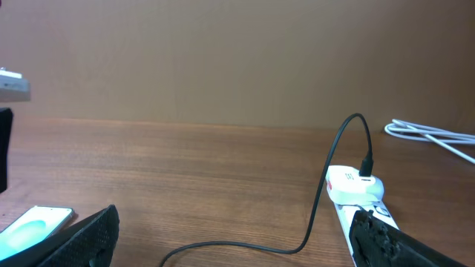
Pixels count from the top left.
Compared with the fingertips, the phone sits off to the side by 26.6 centimeters left.
